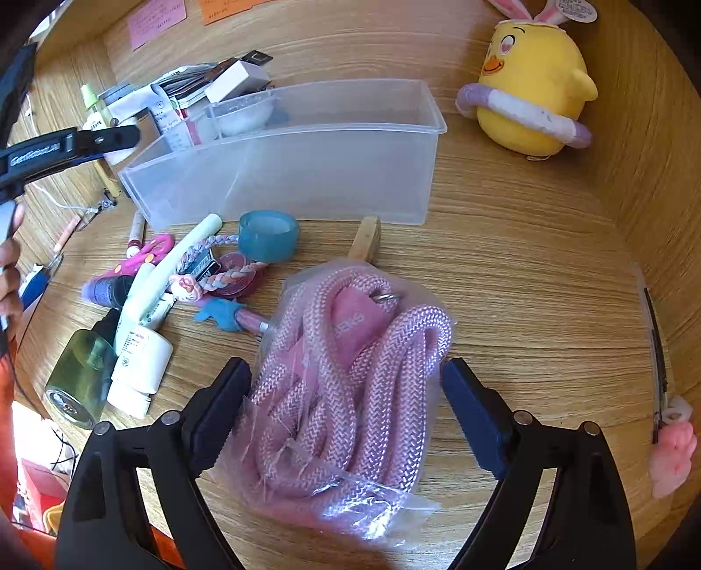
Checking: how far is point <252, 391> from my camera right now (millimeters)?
Roughly 97 mm.
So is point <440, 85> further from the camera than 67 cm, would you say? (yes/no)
no
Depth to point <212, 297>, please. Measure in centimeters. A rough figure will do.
14 cm or so.
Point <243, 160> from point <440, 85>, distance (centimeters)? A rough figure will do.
Close to 32 cm.
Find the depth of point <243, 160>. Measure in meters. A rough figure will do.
Roughly 0.15 m.
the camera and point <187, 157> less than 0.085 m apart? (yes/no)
no
